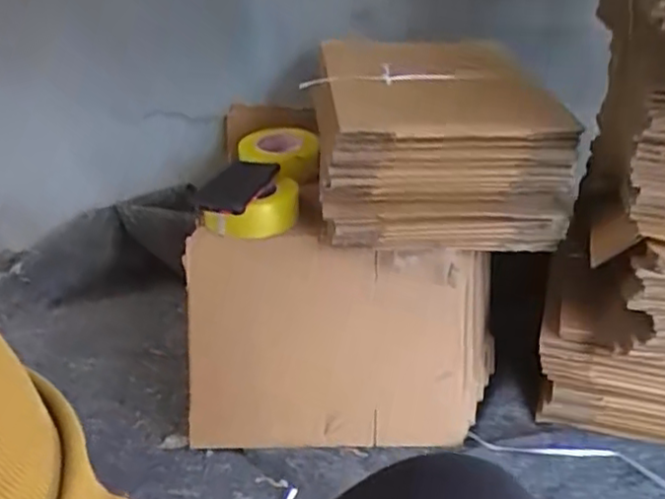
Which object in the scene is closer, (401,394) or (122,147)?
(401,394)

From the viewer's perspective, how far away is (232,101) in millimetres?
1233

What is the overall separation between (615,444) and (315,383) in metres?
0.415

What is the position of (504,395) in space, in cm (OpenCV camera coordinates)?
(25.4, 21.6, 100.4)

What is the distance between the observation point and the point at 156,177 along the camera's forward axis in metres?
1.337

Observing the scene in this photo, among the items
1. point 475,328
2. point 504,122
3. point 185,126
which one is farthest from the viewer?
point 185,126

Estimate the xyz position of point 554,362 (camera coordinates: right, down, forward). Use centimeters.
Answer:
(29.5, 15.0, 90.5)

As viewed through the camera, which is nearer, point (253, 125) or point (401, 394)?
point (401, 394)

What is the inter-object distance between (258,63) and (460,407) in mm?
675

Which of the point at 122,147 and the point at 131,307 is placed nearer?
the point at 131,307

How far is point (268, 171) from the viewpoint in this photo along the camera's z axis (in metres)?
1.166

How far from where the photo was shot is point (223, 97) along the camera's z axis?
1257mm

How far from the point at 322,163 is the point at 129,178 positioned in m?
0.482

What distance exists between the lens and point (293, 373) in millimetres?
983

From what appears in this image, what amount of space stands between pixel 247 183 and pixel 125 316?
1.085 feet

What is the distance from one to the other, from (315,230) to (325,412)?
0.870 ft

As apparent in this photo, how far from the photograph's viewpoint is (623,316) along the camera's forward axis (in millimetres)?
822

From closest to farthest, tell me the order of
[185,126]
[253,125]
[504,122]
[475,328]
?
[504,122] → [475,328] → [253,125] → [185,126]

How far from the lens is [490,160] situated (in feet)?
2.728

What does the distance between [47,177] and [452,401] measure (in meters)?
0.962

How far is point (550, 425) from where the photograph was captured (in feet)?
3.121

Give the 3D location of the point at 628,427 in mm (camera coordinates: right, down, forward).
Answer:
(415, 249, 951)

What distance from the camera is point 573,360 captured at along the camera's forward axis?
0.886 metres
